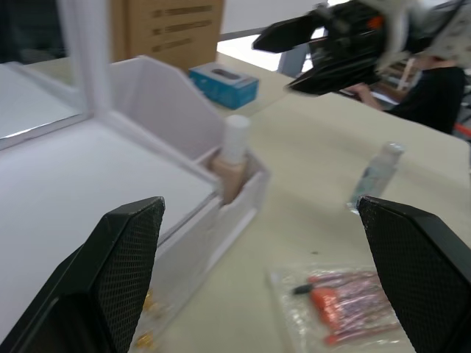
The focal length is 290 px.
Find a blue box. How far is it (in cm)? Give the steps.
Position in the image: (221, 81)
Opposite edges: (189, 74), (256, 98)
Apparent size = √((256 - 189)² + (98 - 74)²) = 71 px
Actual size ≈ 14.3 cm
Distance from the camera = focal length · actual size / apparent size = 290 · 14.3 / 71 = 58.4 cm
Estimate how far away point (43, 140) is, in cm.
20.2
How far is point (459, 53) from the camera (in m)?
0.28
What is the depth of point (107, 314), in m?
0.06
